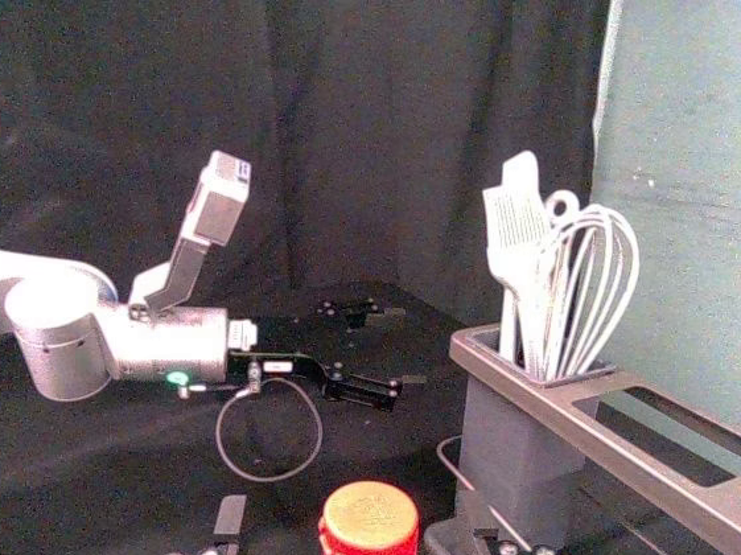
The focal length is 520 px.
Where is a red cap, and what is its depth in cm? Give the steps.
Position in the image: (369, 521)
Edge pixels: (320, 542), (416, 542)
Apparent size = 416 - 320 = 96 px
True size ≈ 2.8 cm
Depth = focal length · true size / apparent size = 520 · 2.8 / 96 = 15.2 cm
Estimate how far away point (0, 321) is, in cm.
37.7
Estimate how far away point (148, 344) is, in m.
0.36
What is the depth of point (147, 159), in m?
0.72
